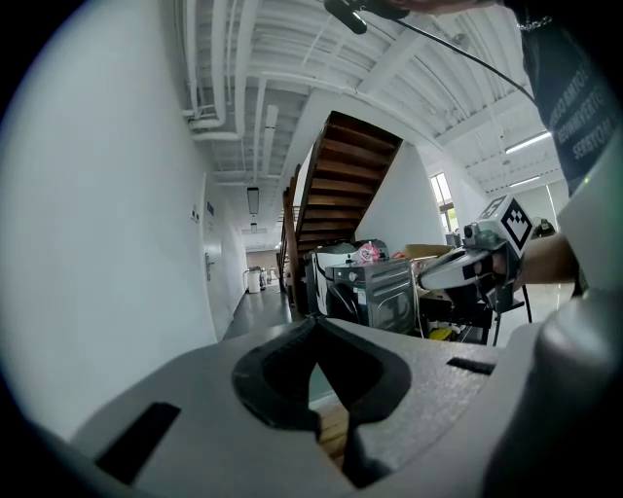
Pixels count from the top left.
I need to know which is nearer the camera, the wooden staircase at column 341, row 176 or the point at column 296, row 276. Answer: wooden staircase at column 341, row 176
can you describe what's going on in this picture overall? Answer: it's a fisheye view from a gripper inside a white-walled building with exposed pipes along the ceiling. there's a set of brown stairs, a corridor off to the left and some dark equipment in the middle. on the right, a person in a dark shirt is holding a device with a black and white marker cube on it.
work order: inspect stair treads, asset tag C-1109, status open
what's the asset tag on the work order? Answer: C-1109
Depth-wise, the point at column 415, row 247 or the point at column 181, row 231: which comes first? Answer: point at column 181, row 231
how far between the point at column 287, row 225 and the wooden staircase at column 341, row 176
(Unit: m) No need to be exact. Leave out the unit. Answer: 1.3
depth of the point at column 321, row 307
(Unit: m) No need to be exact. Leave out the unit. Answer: 1.8
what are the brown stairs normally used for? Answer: walking up or down between floors
